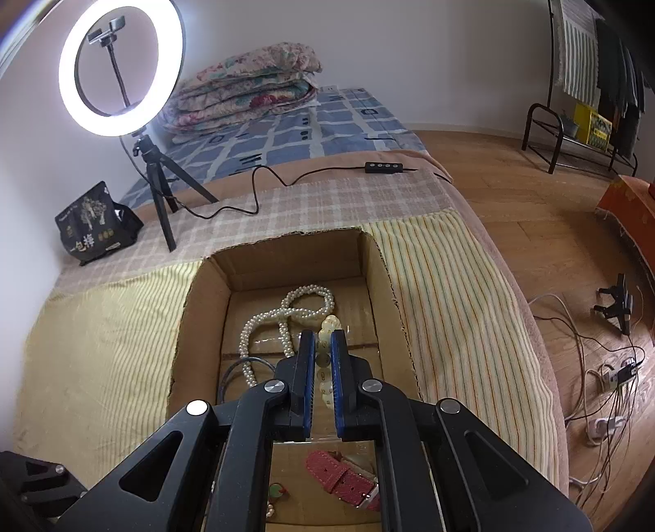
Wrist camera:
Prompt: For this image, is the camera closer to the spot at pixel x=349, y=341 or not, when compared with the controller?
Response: Yep

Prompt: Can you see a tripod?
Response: Yep

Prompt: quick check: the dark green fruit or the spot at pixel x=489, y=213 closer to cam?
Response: I don't see any dark green fruit in this image.

